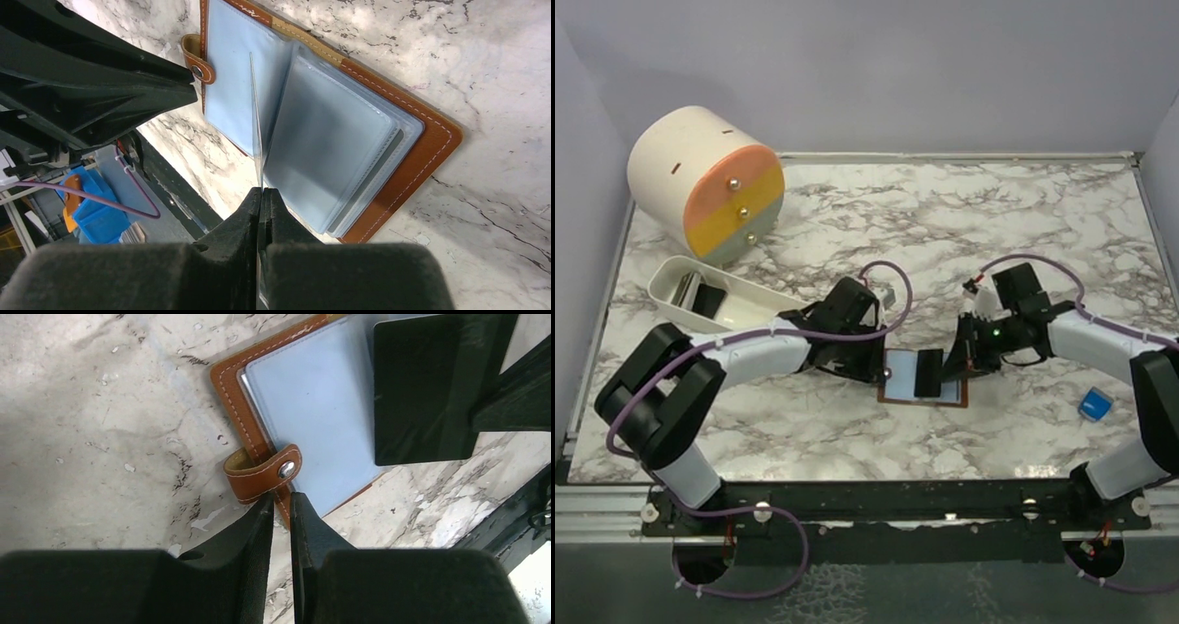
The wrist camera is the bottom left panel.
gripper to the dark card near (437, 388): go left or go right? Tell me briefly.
Horizontally, the dark card near (437, 388) is offset from the gripper to the right.

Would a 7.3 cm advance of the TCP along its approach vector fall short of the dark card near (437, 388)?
No.

